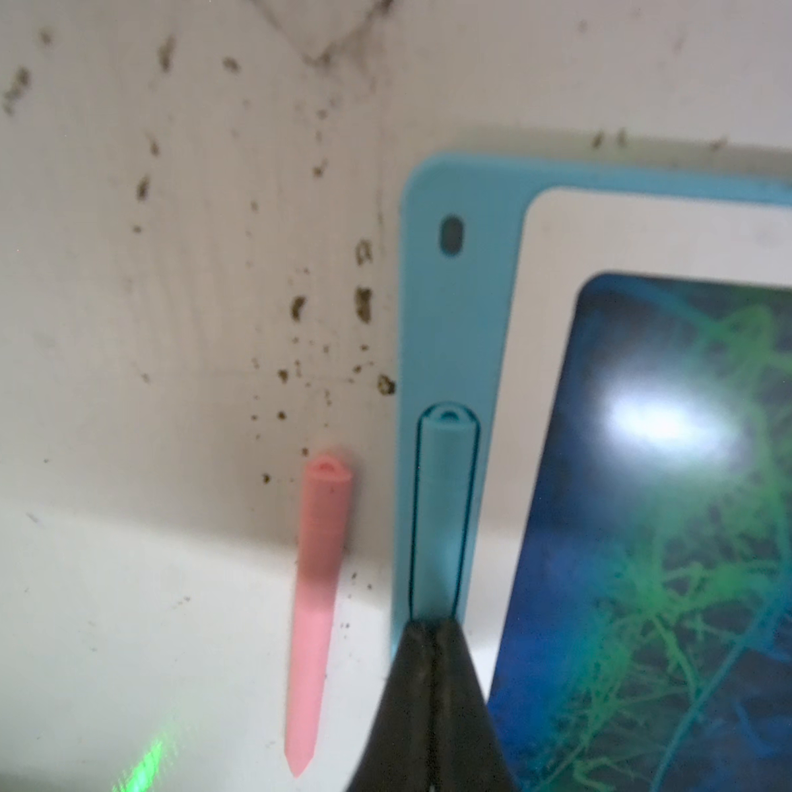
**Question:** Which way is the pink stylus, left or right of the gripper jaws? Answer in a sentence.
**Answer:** Aligning the TCP with the pink stylus requires a shift to the left.

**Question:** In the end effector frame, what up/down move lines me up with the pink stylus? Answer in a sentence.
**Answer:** To bring the jaws onto the pink stylus vertically in the wrist view, the gripper should travel 0.040m up.

